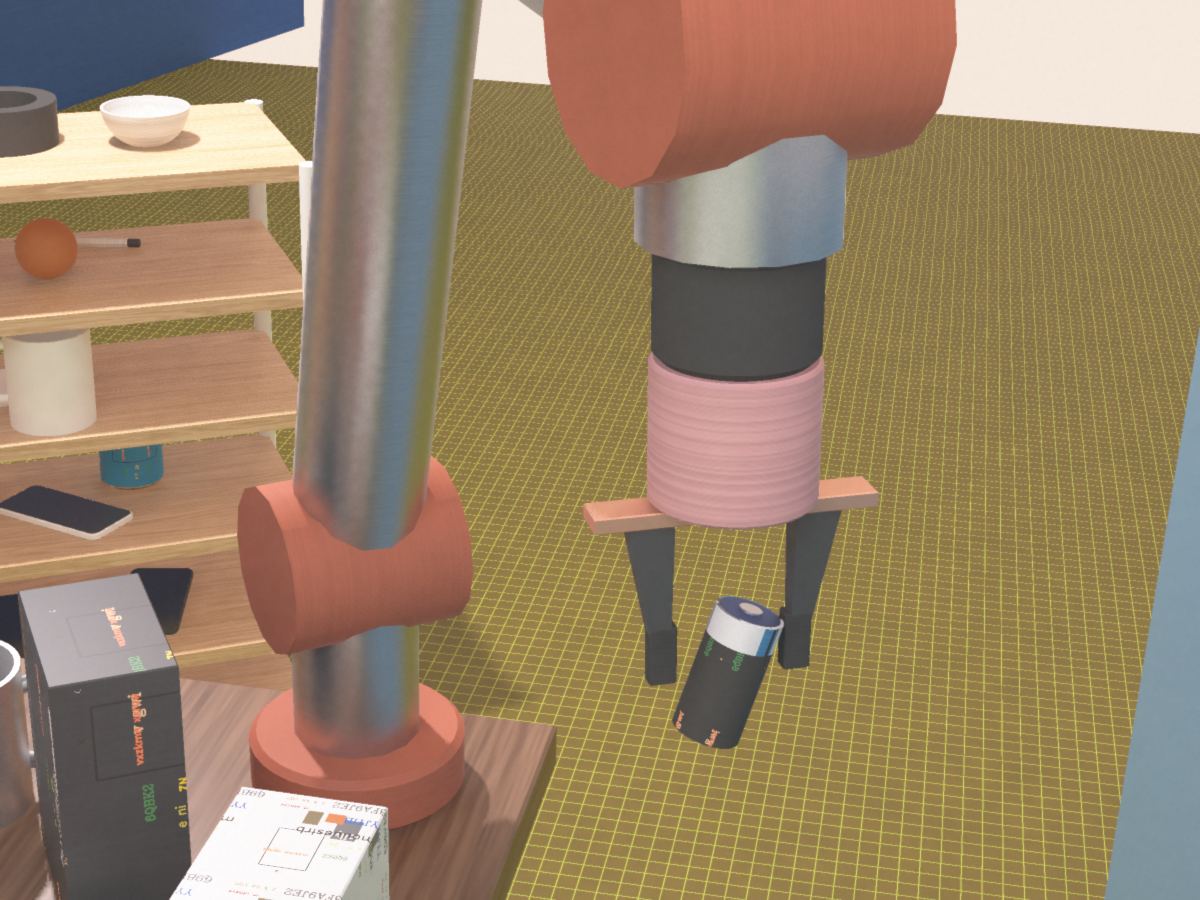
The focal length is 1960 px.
Query: Please compute the straight-line distance between the battery seen at column 727, row 672 and the box seen at column 106, row 740.
Result: 0.364m.
Query: how far away is the battery seen at column 727, row 672 from the camera in this shot
Result: 0.705m.
Query: What's the as-the-crow-flies distance from the spot at column 398, row 725 to the spot at column 1066, row 436?
Result: 2.426m.
Query: Taking depth into account, what's the distance between the spot at column 341, row 265 and the spot at column 917, row 716?
Result: 1.707m.
Query: Looking at this photo, what's the depth of the box seen at column 106, row 740?
Result: 0.931m.
Query: Guess how far the spot at column 1151, row 717 is from the lens.
Result: 1.051m.
Query: Say how much deeper the spot at column 1066, row 436 sits than the spot at column 266, row 717.
Result: 2.214m.
Query: How much distance separates the camera from the spot at column 341, row 265?
Result: 0.922m.
